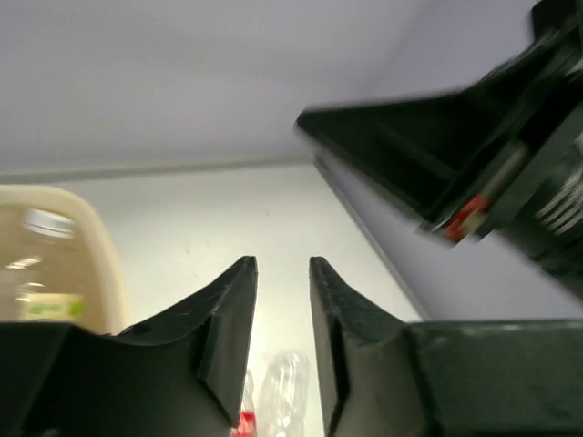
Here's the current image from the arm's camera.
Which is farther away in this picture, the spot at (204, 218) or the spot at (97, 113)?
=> The spot at (204, 218).
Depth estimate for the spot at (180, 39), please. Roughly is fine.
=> 563 mm.
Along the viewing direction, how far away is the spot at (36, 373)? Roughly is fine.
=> 31 mm.
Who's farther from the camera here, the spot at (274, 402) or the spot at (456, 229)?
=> The spot at (274, 402).
